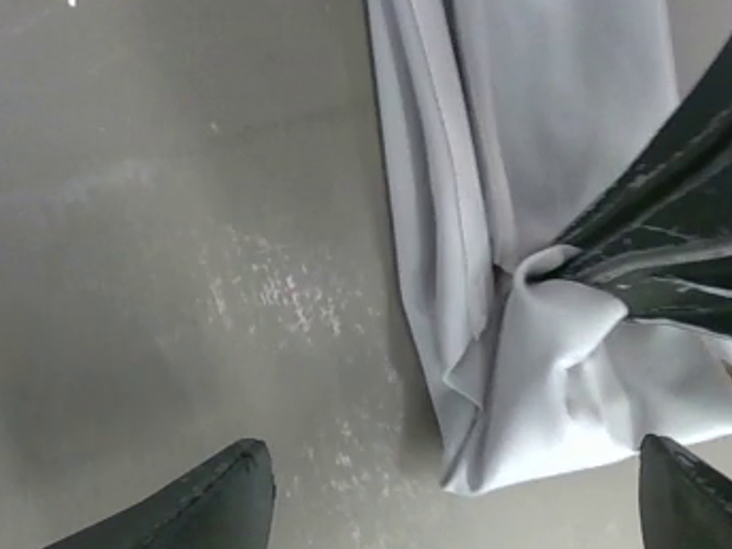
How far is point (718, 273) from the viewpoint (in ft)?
0.500

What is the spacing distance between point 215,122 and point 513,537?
0.119 m

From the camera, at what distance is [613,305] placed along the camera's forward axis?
0.545 feet

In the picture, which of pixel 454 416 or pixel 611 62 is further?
pixel 611 62

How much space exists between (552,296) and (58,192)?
9.2 cm

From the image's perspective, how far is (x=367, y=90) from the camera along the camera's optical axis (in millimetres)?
173

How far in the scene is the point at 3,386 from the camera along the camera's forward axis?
14.4 centimetres

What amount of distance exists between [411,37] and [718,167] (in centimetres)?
7.2

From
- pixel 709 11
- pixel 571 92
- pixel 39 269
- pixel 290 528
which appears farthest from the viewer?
pixel 709 11

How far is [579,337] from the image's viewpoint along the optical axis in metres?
0.162

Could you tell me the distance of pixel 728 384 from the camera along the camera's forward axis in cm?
20.1

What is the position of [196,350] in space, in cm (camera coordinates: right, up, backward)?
(-3.2, -1.4, -15.9)

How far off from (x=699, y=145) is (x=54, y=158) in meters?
0.108

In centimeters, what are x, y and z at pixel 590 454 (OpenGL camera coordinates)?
(5.2, -4.1, -18.5)

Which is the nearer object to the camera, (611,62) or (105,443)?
(105,443)

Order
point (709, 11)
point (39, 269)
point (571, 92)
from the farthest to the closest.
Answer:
point (709, 11) → point (571, 92) → point (39, 269)

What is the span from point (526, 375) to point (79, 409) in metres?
0.085

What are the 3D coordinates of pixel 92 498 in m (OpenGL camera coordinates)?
(-0.049, -0.041, -0.152)

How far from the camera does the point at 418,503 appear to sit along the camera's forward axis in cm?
18.4

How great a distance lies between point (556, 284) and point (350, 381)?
0.047 metres

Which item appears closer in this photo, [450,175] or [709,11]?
[450,175]

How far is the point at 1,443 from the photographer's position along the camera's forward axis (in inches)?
5.69

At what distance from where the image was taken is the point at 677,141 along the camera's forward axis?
0.142 metres
